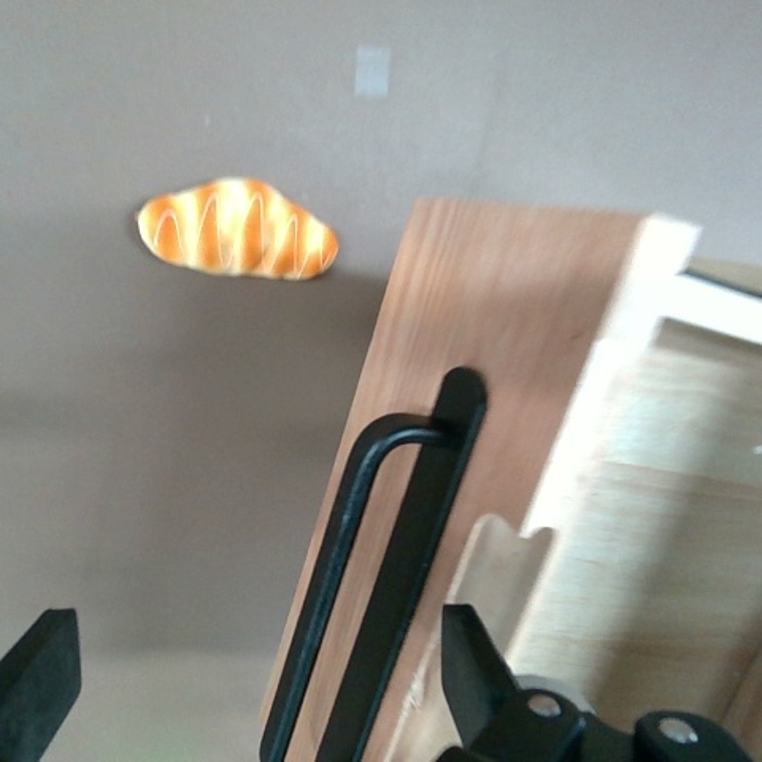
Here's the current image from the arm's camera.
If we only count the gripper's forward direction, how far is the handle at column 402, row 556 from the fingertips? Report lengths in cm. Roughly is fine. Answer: roughly 6 cm
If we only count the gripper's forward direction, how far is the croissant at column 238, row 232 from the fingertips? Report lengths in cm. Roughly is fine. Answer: roughly 26 cm
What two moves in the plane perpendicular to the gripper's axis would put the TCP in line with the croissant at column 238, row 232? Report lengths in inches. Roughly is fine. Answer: 1 in left, 4 in up
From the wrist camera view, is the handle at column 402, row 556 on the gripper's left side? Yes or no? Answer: no
